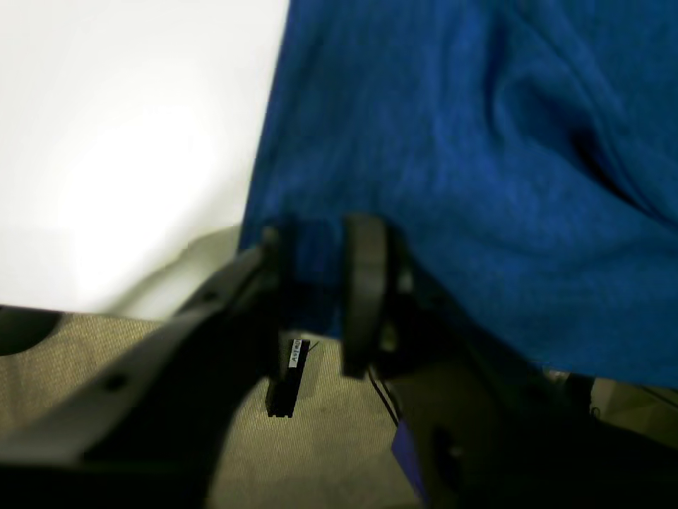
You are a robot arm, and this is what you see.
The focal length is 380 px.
How far is it from the surface at (292, 180) over to the surface at (157, 305)? I need it in cm.
~6.3 centimetres.

From the camera, how far is the surface at (182, 59)? I need it in cm.
~11.6 centimetres.

Could you tell me how far apart the surface at (215, 177) and the surface at (141, 141) really are? I need it in cm.
~2.4 centimetres.

The surface at (141, 141) is how far from the camera? I need it in cm.
~11.8 centimetres.

Between the surface at (238, 161) and the surface at (182, 59), what's the distance? I need it in cm.
~3.4 centimetres.

Range to the surface at (215, 177)? I need it in cm.
~12.8 centimetres.

